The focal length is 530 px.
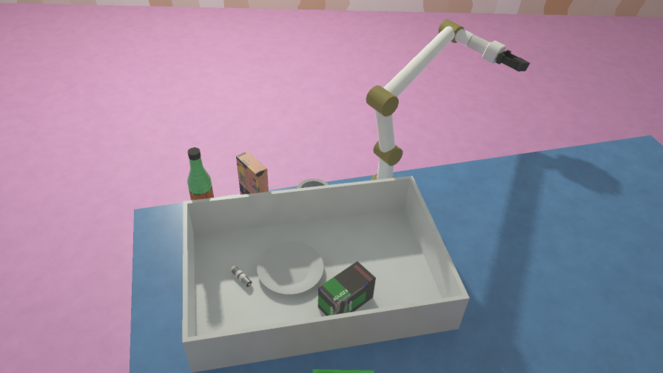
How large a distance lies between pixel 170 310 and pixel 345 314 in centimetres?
42.5

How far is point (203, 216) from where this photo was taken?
1.356 m

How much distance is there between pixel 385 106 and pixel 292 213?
14.92 inches

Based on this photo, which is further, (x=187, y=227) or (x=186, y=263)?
(x=187, y=227)

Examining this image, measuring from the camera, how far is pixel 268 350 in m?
1.116

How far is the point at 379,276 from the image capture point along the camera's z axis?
1.315m

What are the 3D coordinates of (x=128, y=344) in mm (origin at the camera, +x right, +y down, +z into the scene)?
(-773, 601, 2011)

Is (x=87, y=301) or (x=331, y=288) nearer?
(x=331, y=288)

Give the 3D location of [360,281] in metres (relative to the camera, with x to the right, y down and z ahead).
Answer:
(0.067, 0.217, 1.204)

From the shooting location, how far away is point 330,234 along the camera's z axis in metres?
1.411

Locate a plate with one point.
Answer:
(290,268)

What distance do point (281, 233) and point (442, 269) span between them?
43.1cm

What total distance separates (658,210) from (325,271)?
39.16 inches

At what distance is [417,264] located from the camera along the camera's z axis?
1347 millimetres

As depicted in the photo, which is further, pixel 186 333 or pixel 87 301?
pixel 87 301

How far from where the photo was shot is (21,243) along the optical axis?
2.354 meters

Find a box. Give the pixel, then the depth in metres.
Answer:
[346,291], 1.183 metres

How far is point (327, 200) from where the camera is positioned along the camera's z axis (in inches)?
55.39

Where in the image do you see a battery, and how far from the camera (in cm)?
(241, 276), 127.9 cm

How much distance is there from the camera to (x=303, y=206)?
1403 millimetres
